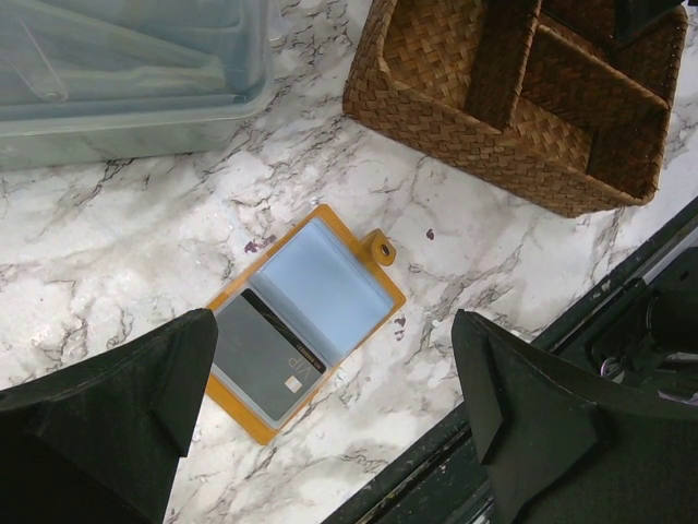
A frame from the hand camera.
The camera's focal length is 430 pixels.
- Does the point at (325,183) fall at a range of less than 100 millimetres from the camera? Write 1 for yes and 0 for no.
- 0
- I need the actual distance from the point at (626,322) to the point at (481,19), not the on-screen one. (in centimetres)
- Approximately 33.1 centimetres
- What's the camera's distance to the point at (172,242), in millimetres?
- Approximately 303 millimetres
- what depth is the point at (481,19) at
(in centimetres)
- Approximately 39.4 centimetres
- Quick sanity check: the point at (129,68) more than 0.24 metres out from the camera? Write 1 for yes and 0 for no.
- 0
